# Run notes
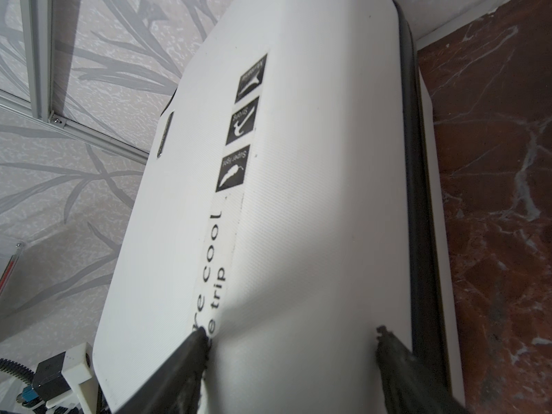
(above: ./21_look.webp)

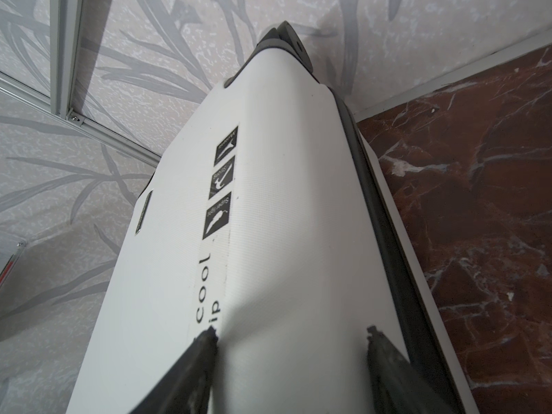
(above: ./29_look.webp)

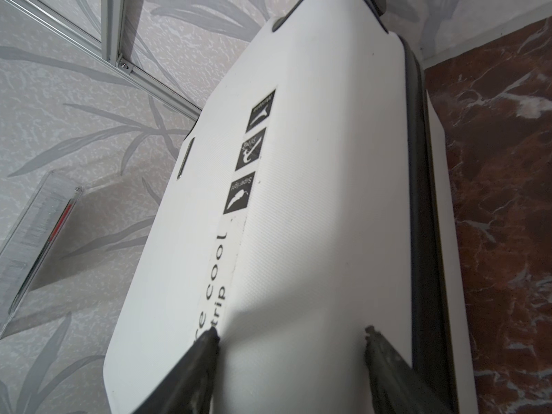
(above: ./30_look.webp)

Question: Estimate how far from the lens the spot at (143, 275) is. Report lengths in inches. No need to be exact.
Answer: 9 inches

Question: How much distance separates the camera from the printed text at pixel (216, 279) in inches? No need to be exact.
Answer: 5 inches

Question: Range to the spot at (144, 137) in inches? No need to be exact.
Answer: 27 inches

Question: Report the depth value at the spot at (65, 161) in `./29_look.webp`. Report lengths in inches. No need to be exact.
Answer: 26 inches

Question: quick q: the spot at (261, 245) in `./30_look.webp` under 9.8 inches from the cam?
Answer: yes

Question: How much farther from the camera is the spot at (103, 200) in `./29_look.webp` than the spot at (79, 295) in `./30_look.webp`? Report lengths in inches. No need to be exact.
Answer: 4 inches

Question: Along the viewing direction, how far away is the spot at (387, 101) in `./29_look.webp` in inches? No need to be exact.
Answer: 14 inches

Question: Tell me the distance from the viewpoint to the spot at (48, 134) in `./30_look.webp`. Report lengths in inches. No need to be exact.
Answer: 23 inches

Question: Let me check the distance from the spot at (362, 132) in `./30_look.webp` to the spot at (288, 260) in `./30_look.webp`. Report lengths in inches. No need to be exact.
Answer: 3 inches

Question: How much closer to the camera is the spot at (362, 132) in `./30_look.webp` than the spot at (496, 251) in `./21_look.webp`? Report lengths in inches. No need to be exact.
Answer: 3 inches

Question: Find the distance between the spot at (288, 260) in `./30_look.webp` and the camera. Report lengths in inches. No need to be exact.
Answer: 4 inches

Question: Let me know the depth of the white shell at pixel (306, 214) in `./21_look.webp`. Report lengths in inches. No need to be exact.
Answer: 4 inches

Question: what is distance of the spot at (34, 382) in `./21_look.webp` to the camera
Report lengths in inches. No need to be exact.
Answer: 10 inches

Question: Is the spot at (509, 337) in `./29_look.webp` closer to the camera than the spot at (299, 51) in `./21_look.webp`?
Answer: no

